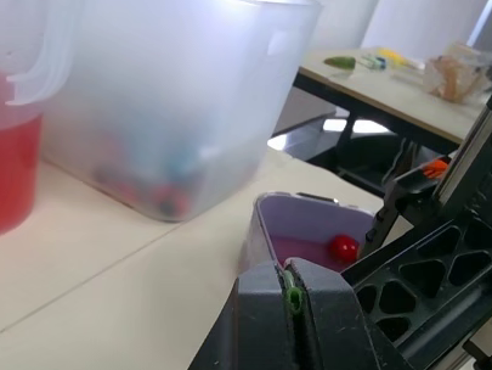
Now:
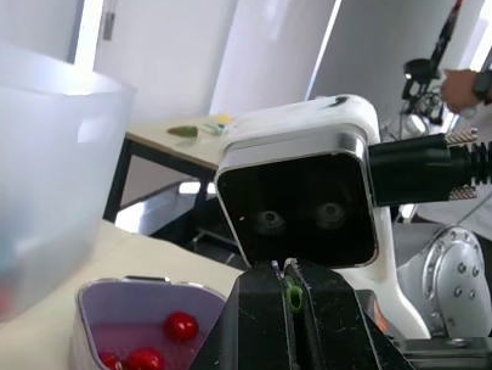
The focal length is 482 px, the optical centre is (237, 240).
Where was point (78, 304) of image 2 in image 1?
[256, 211]
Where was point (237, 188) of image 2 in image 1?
moved
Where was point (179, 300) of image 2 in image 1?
[344, 223]
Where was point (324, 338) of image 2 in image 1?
on the gripper
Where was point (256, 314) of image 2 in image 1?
on the gripper
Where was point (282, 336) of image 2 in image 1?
on the gripper
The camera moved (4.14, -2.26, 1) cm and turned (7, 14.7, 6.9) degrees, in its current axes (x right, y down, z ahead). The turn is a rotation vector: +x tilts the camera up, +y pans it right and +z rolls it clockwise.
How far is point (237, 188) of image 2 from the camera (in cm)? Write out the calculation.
Match in image 1: it moved, so can't triangulate
Estimated depth ~ 13.4 cm
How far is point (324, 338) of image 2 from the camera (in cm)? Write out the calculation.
Match in image 1: it moves with the camera, so can't triangulate
Estimated depth ~ 6.7 cm
